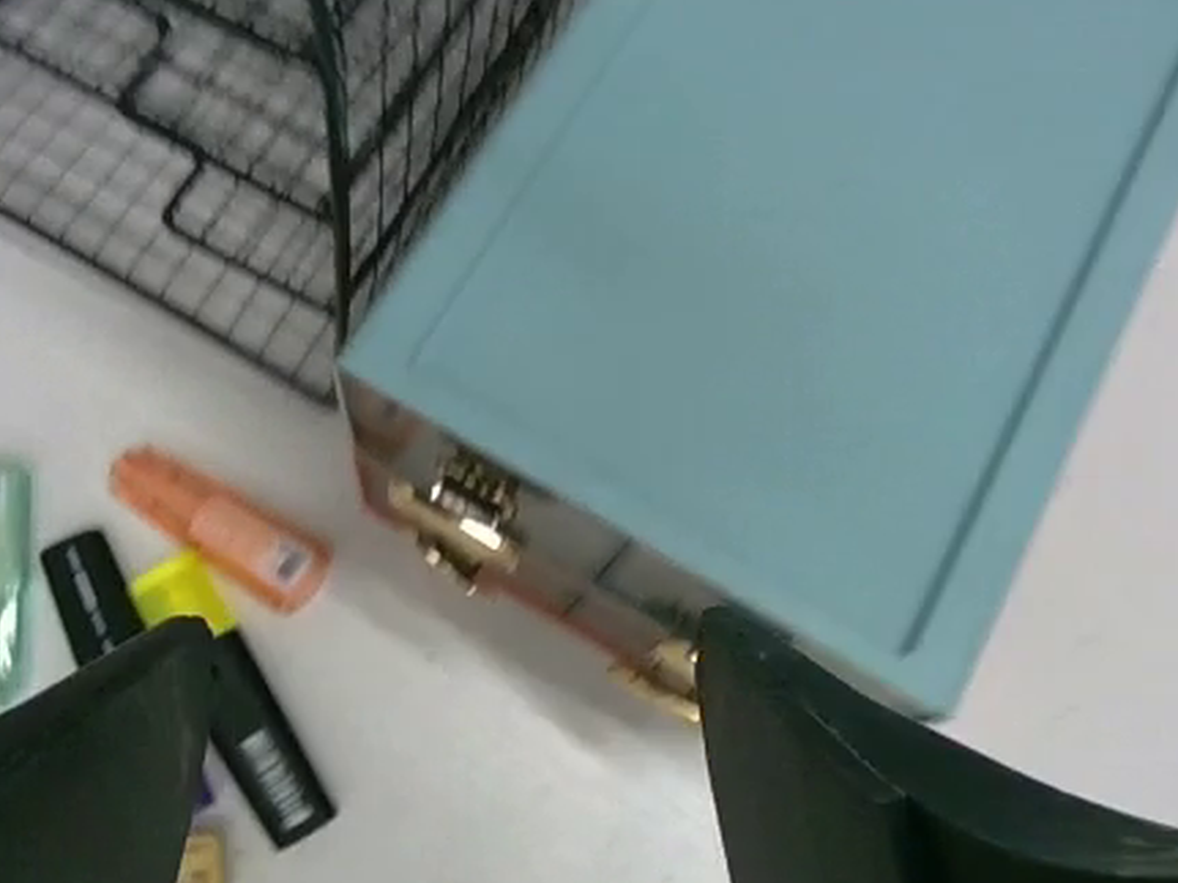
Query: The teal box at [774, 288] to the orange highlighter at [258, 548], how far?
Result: Around 198 millimeters
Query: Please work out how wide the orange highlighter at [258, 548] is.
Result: Around 24 millimeters
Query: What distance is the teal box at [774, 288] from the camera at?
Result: Around 267 millimeters
